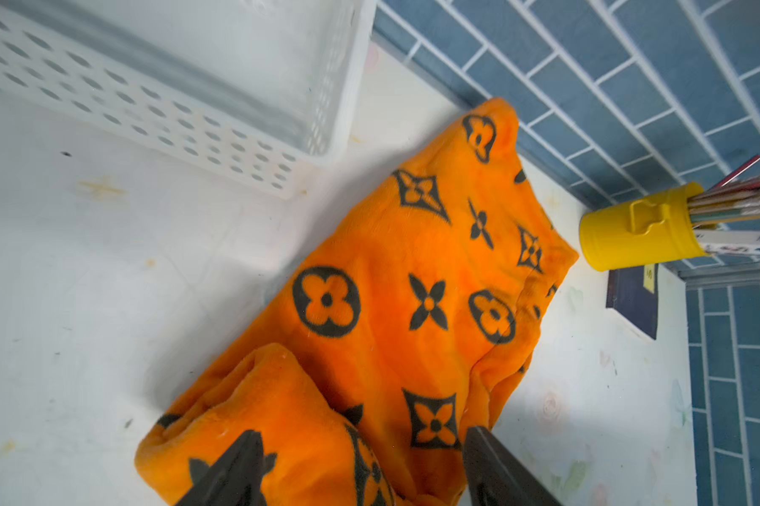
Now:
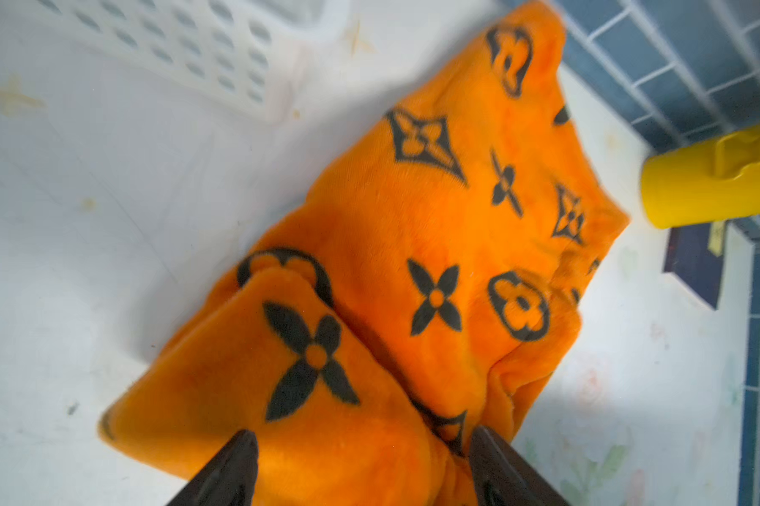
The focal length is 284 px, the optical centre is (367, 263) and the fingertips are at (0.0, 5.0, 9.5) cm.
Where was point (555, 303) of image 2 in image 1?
[519, 315]
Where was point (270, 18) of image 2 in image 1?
[298, 152]
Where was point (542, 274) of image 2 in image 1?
[510, 293]
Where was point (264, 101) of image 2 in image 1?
[284, 188]
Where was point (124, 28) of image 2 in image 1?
[191, 146]
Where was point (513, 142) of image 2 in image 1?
[484, 194]
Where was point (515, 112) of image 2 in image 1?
[485, 173]
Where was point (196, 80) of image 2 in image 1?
[235, 174]
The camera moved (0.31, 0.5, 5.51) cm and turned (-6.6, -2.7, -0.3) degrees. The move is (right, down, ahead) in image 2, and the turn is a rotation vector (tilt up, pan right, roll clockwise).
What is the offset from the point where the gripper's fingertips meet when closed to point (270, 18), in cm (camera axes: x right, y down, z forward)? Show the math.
Match in image 1: (298, 152)
Lens distortion: small
Corrected for the turn = (298, 152) rotated by (6.6, 2.7, 0.3) degrees = (309, 113)
Shift in y = 113 - 18 = 95 px
Pixels from centre = 113 - 263 = -150 px
Depth = (focal length · move down - pixels from centre · move ahead) / shift = (284 · 0.5 - (-150) · 5.51) / 95 = (142 - (-826.5)) / 95 = 968.5 / 95 = 10.2 cm
Right of the camera ≈ -3.5 cm
Down from the camera ≈ -8.3 cm
Offset = (right, down, depth) - fingertips = (-3.5, -8.3, 10.2) - (0.0, 5.0, 9.5) = (-3.5, -13.3, 0.7) cm
Would closing now pinch that exact spot? no
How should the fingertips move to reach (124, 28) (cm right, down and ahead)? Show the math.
Match in image 1: (191, 146)
Lens distortion: small
Corrected for the turn = (191, 146) rotated by (6.6, 2.7, 0.3) degrees = (201, 109)
Shift in y = 109 - 28 = 81 px
Pixels from centre = 109 - 263 = -154 px
Depth = (focal length · move down - pixels from centre · move ahead) / shift = (284 · 0.5 - (-154) · 5.51) / 81 = (142 - (-848.54)) / 81 = 990.54 / 81 = 12.2 cm
Right of the camera ≈ -10.4 cm
Down from the camera ≈ -9.5 cm
Offset = (right, down, depth) - fingertips = (-10.4, -9.5, 12.2) - (0.0, 5.0, 9.5) = (-10.4, -14.5, 2.7) cm
Would closing now pinch that exact spot? no
